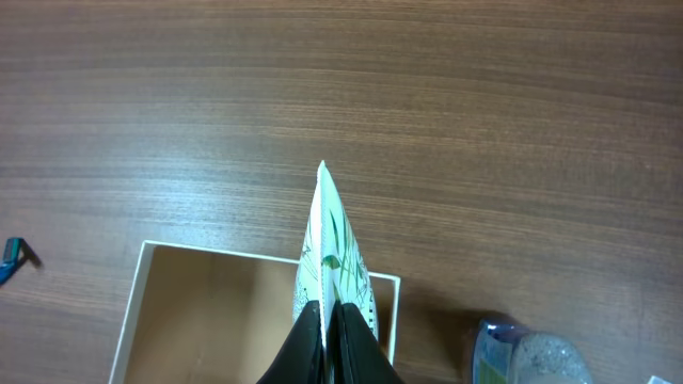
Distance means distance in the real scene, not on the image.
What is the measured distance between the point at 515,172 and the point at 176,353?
0.347 meters

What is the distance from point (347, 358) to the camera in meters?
0.064

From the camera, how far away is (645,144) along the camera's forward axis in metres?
0.316

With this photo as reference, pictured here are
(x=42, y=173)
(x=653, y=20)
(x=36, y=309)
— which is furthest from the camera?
(x=42, y=173)

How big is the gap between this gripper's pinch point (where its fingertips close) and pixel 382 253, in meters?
0.237

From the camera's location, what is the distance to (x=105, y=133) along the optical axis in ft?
1.320

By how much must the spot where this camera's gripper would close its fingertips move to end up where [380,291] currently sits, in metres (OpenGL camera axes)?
(0.039, -0.058, -0.223)

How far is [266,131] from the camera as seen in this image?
0.373 m

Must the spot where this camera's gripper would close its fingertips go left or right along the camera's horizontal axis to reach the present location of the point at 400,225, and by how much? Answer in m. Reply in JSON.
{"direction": "right", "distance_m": 0.060}

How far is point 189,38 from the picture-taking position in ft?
1.365

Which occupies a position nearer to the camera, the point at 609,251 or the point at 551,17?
the point at 609,251

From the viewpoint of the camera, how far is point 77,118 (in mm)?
413

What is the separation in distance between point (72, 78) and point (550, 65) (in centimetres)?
55.3

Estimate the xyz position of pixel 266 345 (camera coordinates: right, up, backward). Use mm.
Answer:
(-67, -143, -321)

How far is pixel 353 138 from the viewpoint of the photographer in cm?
35.7

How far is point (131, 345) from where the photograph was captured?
0.778 ft

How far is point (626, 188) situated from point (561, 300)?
119mm

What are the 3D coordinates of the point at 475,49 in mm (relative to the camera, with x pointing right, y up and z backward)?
(144, 148, -360)

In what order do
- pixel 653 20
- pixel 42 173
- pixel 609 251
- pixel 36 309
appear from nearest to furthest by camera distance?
1. pixel 609 251
2. pixel 653 20
3. pixel 36 309
4. pixel 42 173

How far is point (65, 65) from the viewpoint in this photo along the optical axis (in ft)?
1.427

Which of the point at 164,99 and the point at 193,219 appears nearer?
the point at 193,219

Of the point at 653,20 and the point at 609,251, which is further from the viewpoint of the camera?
the point at 653,20

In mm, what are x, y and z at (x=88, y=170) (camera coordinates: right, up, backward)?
(-288, 24, -394)

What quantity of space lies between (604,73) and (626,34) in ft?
0.158

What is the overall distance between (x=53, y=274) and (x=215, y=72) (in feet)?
0.929

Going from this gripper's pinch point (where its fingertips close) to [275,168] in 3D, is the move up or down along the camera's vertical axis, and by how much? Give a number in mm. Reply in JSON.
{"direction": "up", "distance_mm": 59}

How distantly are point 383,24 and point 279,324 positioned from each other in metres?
0.334
